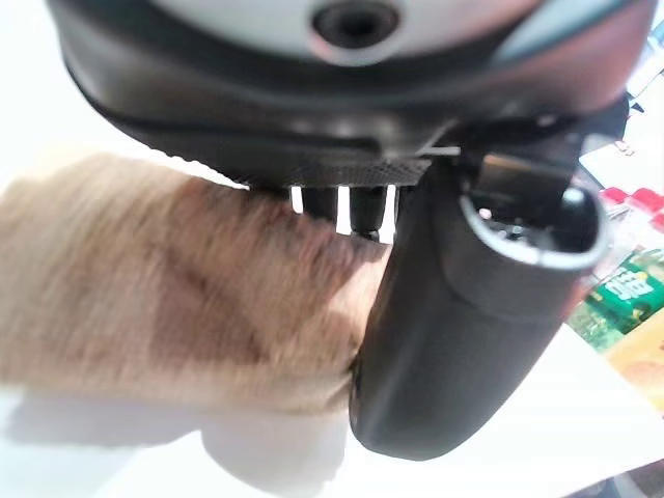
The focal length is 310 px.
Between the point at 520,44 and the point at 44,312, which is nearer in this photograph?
the point at 520,44

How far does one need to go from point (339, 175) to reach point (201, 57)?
38mm

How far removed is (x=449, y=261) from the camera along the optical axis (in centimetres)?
5.4

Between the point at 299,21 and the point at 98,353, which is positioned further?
the point at 98,353

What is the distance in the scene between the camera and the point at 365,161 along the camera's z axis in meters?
0.065

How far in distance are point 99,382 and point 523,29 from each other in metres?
0.126

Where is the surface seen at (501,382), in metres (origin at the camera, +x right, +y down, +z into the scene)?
(0.032, 0.025, 0.065)

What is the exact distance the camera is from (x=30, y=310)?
0.279ft

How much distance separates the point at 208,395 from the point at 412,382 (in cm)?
6.9

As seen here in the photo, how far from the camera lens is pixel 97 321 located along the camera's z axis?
0.298 feet

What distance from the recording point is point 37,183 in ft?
0.302

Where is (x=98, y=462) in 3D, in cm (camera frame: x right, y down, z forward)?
(-6.8, 5.5, 8.5)

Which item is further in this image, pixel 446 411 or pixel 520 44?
pixel 446 411

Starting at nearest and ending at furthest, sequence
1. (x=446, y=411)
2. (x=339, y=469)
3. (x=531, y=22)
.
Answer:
(x=531, y=22) < (x=446, y=411) < (x=339, y=469)

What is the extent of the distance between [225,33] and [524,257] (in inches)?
2.10

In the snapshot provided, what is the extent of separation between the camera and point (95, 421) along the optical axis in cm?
9.2

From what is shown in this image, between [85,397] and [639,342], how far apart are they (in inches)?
16.46

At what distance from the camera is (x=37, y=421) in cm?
8.4

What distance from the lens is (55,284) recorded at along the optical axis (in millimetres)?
89

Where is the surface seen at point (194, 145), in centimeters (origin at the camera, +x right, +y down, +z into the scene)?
(-3.0, -2.3, 6.1)

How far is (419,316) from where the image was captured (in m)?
0.061

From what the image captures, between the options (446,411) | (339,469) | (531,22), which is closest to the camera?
(531,22)

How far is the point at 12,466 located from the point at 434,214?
0.117 meters
